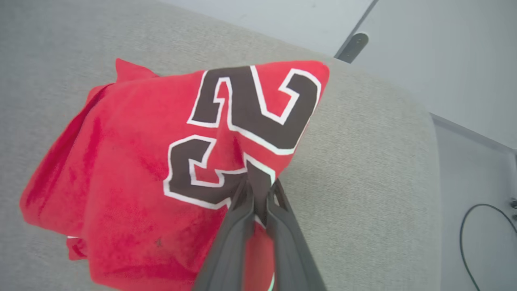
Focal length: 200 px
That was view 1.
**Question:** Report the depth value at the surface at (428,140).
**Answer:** 31.5cm

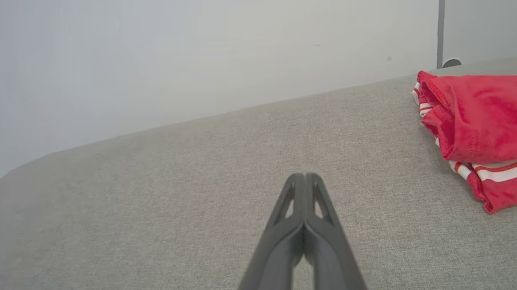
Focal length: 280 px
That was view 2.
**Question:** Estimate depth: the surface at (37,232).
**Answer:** 38.4cm

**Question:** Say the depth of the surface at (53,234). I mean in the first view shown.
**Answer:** 18.0cm

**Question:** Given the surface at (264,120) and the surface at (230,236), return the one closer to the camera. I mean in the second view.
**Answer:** the surface at (230,236)

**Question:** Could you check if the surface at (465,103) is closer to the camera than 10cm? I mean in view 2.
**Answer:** no

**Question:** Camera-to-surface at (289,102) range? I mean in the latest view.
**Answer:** 44.8cm

